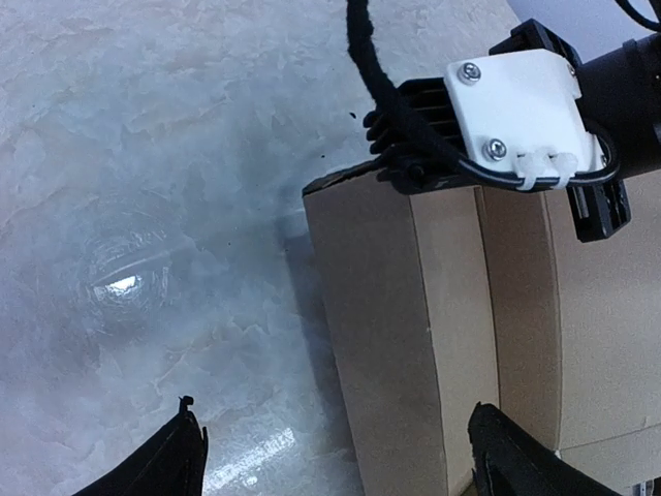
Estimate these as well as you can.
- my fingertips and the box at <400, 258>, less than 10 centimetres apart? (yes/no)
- Yes.
